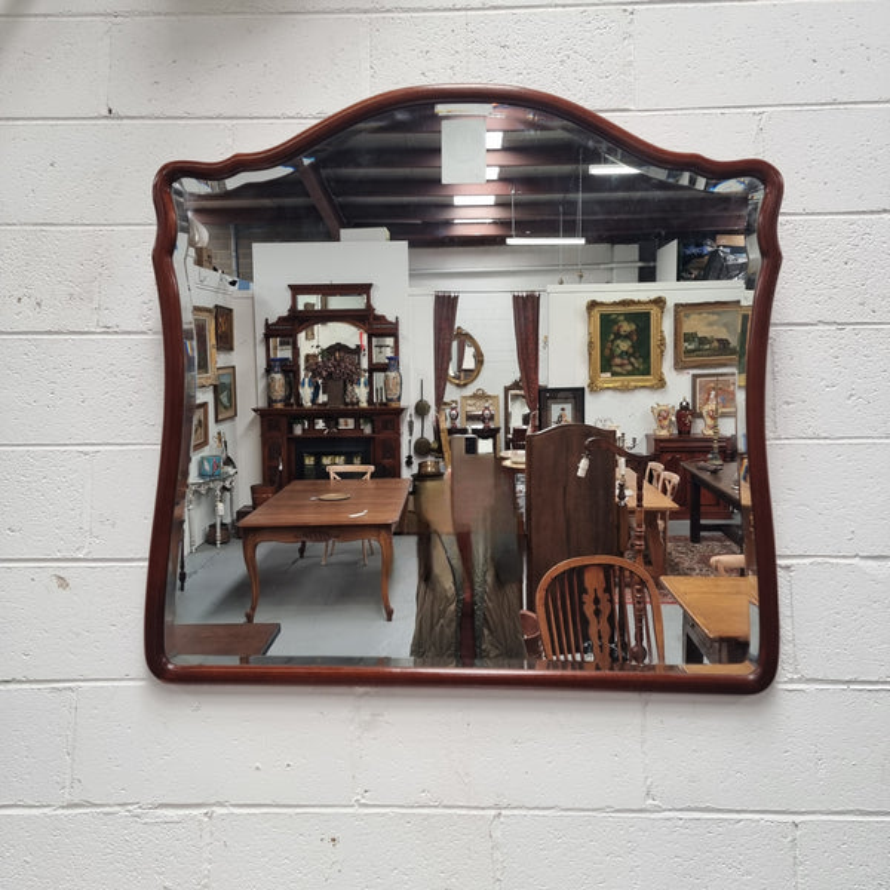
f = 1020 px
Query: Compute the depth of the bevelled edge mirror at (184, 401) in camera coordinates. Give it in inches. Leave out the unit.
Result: 69.9
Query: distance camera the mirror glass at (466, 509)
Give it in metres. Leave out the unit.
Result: 1.822
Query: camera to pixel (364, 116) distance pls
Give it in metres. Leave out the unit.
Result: 1.766
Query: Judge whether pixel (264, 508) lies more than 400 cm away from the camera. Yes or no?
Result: No
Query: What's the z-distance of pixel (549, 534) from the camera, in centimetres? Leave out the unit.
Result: 180.6
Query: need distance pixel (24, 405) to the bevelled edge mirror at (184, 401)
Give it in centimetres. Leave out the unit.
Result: 30.1
